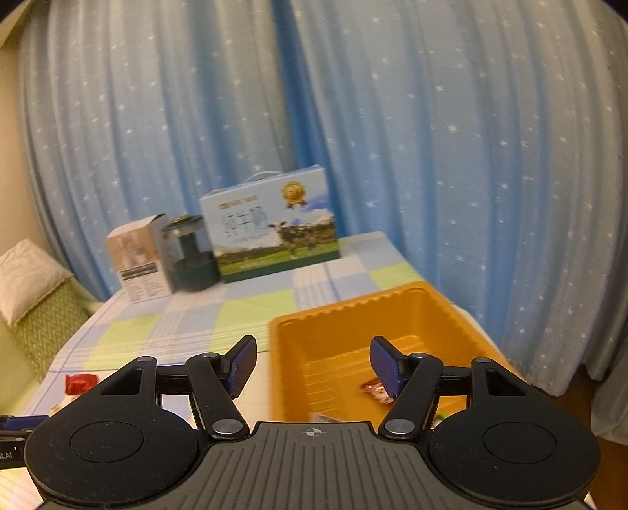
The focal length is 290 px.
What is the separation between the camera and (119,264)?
61.4cm

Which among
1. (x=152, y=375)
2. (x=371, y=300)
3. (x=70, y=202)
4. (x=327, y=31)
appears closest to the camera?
(x=152, y=375)

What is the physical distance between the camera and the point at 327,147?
0.723m

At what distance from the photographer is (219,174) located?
0.875 meters

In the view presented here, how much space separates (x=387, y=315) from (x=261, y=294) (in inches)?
11.16

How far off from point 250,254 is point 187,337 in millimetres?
236

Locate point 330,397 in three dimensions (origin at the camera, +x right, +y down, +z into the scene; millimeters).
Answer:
(21, 144, 317)

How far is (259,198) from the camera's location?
596mm

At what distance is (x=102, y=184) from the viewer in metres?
0.980

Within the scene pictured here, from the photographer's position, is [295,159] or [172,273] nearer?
[172,273]

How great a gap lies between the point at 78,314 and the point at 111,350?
87.8 cm

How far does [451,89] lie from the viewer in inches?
23.23

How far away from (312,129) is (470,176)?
0.453m

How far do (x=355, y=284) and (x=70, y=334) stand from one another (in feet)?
4.104

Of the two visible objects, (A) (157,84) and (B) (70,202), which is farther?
(B) (70,202)

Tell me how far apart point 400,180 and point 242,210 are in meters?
0.421

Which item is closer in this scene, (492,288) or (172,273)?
(172,273)

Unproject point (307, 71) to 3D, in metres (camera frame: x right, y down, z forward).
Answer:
(-0.012, -0.518, 0.638)

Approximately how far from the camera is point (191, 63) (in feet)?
2.281

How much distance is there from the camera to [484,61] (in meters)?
0.537

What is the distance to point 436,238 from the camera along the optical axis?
798 mm

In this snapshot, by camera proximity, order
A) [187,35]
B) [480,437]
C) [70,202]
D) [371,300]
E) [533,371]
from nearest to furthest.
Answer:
1. [480,437]
2. [371,300]
3. [187,35]
4. [533,371]
5. [70,202]

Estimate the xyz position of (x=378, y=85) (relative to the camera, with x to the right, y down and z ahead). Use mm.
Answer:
(171, -479, 640)
